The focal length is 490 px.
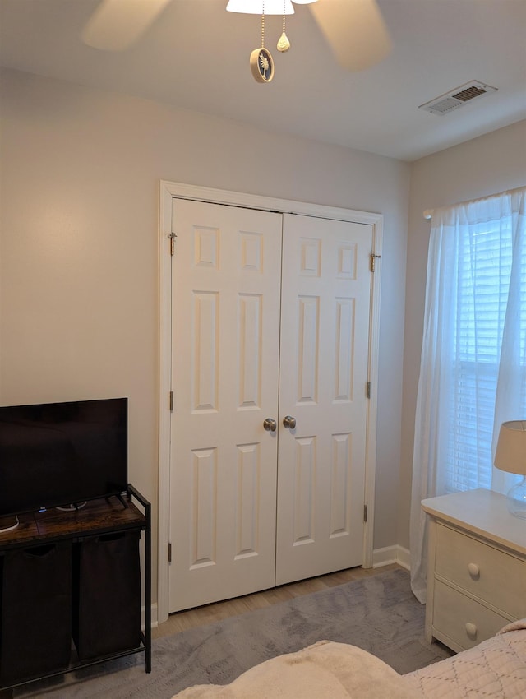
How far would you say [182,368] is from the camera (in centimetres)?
252

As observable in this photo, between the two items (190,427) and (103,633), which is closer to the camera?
(103,633)

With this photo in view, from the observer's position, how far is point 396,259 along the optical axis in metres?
3.18

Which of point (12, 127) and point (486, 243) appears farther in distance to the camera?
point (486, 243)

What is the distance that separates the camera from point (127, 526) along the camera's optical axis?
206 centimetres

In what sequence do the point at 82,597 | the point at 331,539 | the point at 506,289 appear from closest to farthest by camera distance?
the point at 82,597, the point at 506,289, the point at 331,539

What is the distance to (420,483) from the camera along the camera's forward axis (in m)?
2.92

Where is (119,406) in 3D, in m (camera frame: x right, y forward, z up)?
(-0.65, 2.23, -0.26)

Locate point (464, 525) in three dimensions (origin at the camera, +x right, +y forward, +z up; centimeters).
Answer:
(88, 213, -76)

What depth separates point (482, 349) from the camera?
262 centimetres

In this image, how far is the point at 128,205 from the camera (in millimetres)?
2367

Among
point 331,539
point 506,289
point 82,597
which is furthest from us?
point 331,539

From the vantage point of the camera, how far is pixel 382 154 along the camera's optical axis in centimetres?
305

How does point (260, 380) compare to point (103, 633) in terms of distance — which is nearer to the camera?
point (103, 633)

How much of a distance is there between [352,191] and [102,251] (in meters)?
1.55

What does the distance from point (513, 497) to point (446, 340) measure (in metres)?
0.91

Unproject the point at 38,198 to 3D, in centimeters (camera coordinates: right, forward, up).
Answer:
(-99, 216, 66)

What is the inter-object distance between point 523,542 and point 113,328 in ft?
6.50

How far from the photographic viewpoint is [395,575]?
3.05 m

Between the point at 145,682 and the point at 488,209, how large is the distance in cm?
275

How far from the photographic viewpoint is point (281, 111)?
2.44m

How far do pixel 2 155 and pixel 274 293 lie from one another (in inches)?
56.5

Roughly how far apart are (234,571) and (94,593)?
90 centimetres
